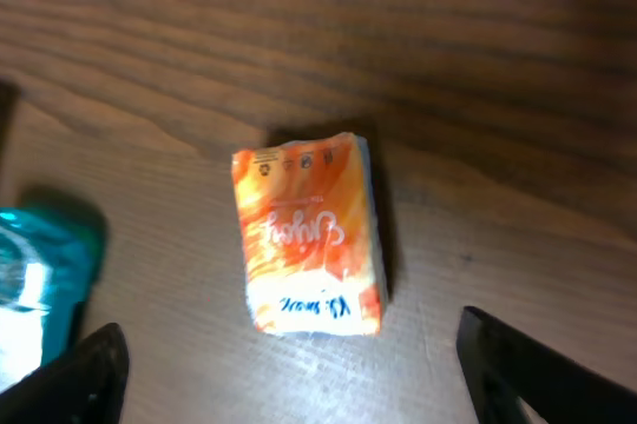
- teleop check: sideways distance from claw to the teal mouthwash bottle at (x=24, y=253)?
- left by 12.5 cm
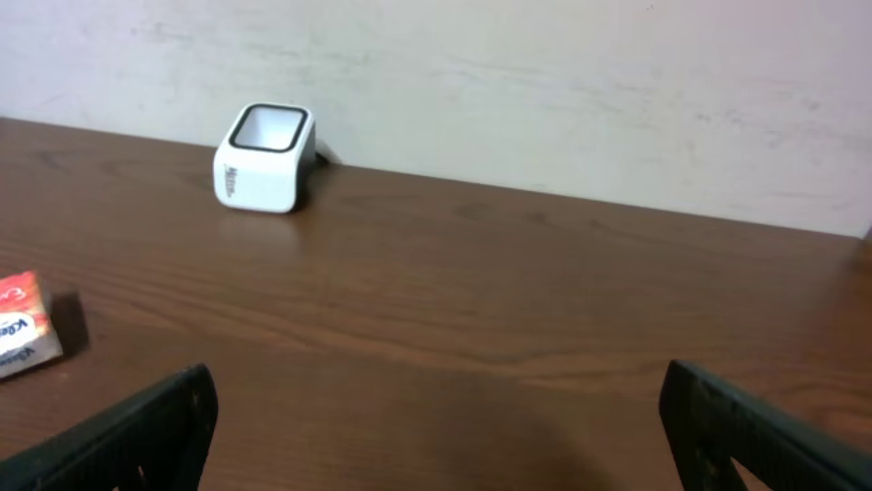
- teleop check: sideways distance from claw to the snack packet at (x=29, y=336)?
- left by 24.5 cm
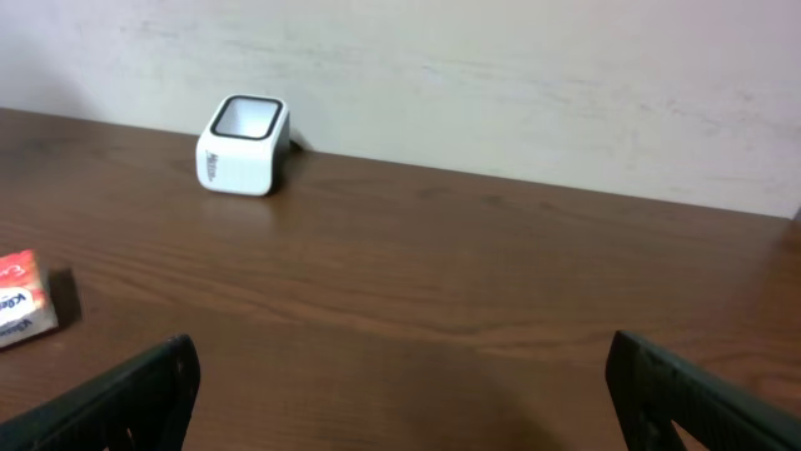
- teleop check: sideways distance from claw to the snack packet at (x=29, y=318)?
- left by 24.6 cm
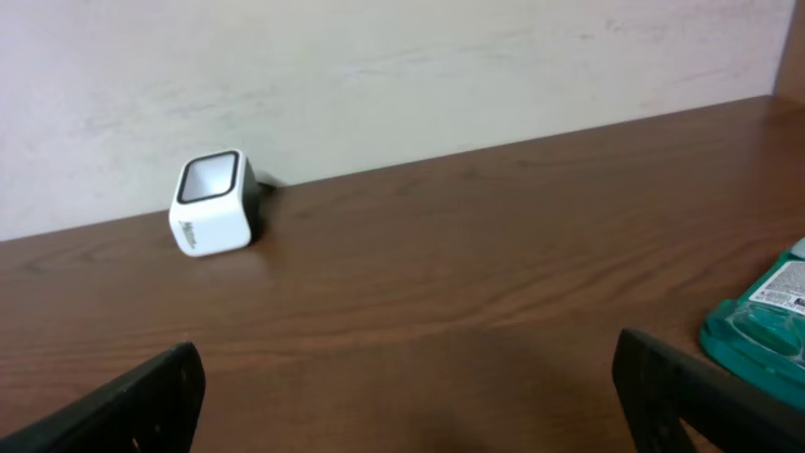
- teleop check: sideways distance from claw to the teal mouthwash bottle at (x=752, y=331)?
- right by 21.1 cm
